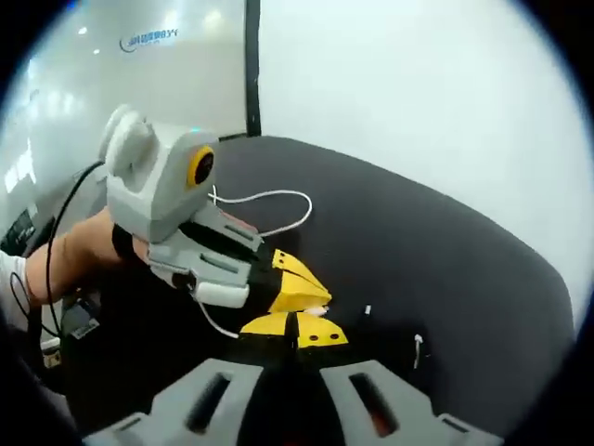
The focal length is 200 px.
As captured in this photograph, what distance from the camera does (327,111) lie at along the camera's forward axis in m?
0.52

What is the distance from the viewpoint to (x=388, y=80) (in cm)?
33.3

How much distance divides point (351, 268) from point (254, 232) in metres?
0.10

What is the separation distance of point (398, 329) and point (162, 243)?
177 millimetres

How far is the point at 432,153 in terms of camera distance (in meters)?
0.34

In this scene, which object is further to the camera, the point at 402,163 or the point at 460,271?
the point at 402,163

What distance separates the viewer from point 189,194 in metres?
0.11

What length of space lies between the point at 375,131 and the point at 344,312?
1.475 feet

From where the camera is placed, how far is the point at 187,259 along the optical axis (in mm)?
102

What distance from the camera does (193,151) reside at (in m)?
0.09

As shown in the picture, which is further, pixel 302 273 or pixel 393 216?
pixel 393 216

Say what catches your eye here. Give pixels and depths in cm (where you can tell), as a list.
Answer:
- thin white wire (271, 193)
- black cable (49, 250)
- black table (445, 241): 20.8 cm

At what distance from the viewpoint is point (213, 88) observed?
626 mm

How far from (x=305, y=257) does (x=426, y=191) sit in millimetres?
315

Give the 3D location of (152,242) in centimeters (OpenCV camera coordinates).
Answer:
(-8.3, 1.2, 9.2)

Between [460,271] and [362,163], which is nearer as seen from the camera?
[460,271]

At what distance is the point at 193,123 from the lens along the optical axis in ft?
2.15

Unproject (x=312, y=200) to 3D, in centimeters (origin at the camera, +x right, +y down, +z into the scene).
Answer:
(2.5, -3.4, 29.1)
